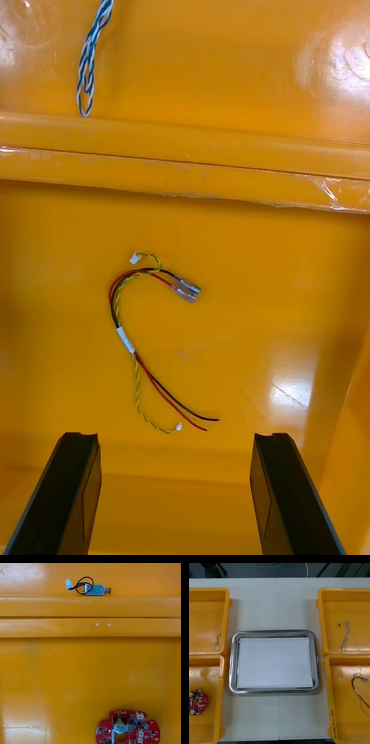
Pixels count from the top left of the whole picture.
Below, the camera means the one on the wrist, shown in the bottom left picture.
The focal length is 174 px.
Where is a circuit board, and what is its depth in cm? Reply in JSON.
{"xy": [129, 737], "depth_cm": 24.6}
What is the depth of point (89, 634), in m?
0.145
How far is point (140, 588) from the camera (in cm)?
19.2
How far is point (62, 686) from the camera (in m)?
0.229
